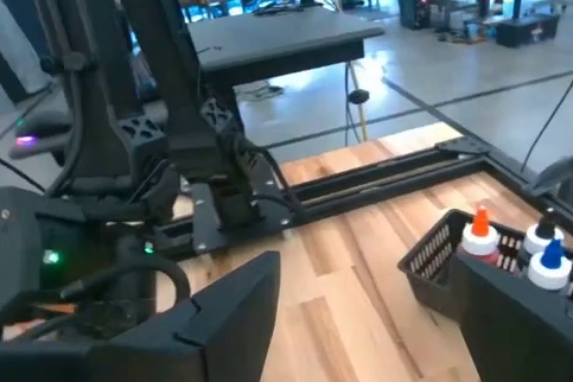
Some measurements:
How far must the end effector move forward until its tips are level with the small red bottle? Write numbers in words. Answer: Nineteen centimetres.
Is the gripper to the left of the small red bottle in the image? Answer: Yes.
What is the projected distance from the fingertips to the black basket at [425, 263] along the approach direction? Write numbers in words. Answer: Twenty-five centimetres.
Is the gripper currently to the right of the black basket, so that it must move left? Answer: No.
